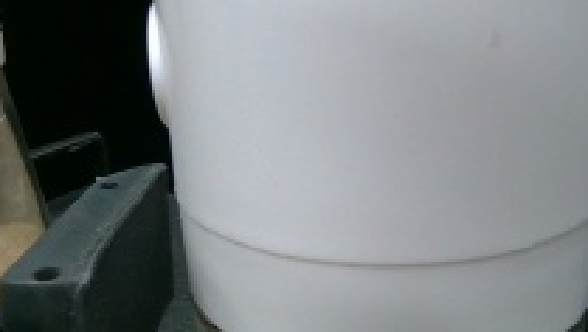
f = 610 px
Need depth of the spot at column 448, row 299 from the camera. Report lengths in m. Format: JSON
Answer:
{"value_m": 0.064}
Estimate the true distance between the spot at column 457, row 105 and the spot at column 91, row 68. Report lengths in m. Format: JSON
Answer:
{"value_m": 1.218}
Find the depth of the spot at column 457, row 105. Report lengths in m. Format: JSON
Answer:
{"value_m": 0.056}
I'd like to know which is nearer the camera: the spot at column 254, row 99 or the spot at column 46, row 74. Format: JSON
Answer:
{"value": "spot at column 254, row 99"}
Depth check: which is nearer the camera, the spot at column 372, row 150 or the spot at column 91, row 68? Format: JSON
Answer:
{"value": "spot at column 372, row 150"}
If I drew a straight line from the spot at column 372, row 150 to the spot at column 46, row 74, how long would it be? Report lengths in m. Format: JSON
Answer:
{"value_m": 1.159}
Estimate the camera's range to the spot at column 12, row 161. Report lengths in m. Format: JSON
Answer:
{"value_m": 0.191}
